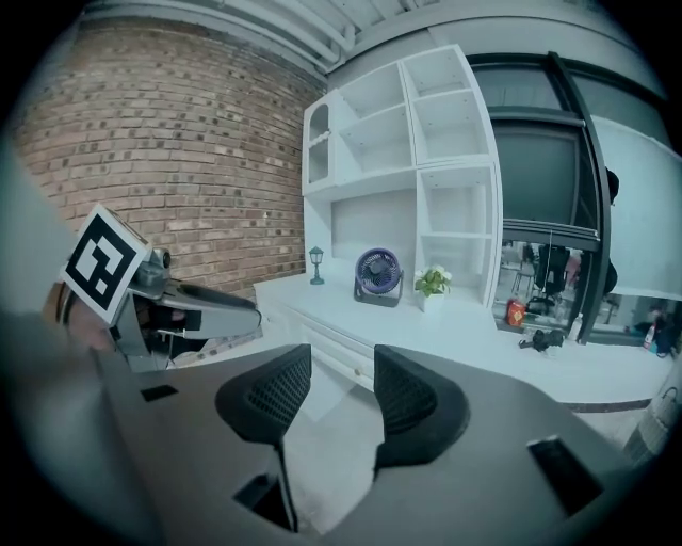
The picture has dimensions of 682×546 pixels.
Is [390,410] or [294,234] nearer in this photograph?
[390,410]

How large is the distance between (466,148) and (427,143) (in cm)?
19.7

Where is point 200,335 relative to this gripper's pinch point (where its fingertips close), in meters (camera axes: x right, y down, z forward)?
(-0.114, 0.006, 0.000)

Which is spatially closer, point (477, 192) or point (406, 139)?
point (477, 192)

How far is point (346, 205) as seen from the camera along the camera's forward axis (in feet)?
3.653

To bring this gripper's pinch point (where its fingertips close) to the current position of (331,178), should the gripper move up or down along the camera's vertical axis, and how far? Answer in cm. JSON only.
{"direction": "up", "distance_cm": 52.2}

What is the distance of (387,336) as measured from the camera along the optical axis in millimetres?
371

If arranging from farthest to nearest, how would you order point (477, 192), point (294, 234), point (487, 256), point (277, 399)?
point (294, 234)
point (477, 192)
point (487, 256)
point (277, 399)

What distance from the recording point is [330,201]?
1138mm

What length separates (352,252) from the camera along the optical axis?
1164 mm

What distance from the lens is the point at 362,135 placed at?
76.9 centimetres

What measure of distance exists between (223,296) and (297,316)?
431 mm

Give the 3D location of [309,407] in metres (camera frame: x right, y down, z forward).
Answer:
(-0.184, 0.815, 0.747)

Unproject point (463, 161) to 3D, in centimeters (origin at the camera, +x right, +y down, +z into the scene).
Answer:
(42.3, -36.6, 42.1)

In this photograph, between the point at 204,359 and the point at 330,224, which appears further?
the point at 330,224

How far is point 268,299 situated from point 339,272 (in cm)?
49.1

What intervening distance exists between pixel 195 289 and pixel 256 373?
149mm

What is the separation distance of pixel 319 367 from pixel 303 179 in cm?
110.7

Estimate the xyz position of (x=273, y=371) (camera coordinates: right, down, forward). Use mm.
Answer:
(-34, 52, 68)

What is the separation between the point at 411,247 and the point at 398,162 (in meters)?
0.500

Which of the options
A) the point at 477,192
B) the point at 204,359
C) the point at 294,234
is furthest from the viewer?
the point at 294,234

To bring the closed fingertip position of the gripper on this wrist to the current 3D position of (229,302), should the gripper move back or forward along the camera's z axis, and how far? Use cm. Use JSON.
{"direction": "forward", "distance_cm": 3.7}

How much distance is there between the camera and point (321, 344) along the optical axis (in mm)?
498

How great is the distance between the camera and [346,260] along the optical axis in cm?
117.2

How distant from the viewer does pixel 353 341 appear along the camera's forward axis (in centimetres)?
39.8

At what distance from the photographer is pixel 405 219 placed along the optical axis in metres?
0.879

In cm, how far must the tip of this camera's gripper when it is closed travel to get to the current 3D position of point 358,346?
32.9
